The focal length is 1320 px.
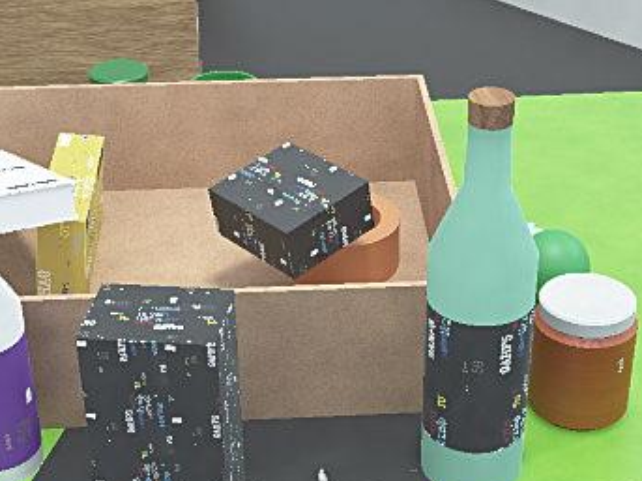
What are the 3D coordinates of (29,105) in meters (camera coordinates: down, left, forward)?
(-0.134, 0.291, 1.330)

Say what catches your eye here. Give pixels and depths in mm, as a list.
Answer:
- bottle (480, 317): 886 mm
- box (73, 236): 1142 mm

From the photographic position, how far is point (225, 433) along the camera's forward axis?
886 mm

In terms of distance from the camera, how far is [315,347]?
101.6 cm

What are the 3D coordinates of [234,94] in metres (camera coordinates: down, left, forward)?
(-0.147, 0.086, 1.334)

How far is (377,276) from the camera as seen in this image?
120.8 cm

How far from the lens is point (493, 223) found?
0.867 meters

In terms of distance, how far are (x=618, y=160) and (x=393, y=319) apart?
1.731 ft

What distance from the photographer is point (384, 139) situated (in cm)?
136.7

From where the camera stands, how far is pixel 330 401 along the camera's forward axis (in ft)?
3.420

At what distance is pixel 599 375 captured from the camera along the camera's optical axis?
0.995 m

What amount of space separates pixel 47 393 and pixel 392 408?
269 mm

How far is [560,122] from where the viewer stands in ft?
4.988
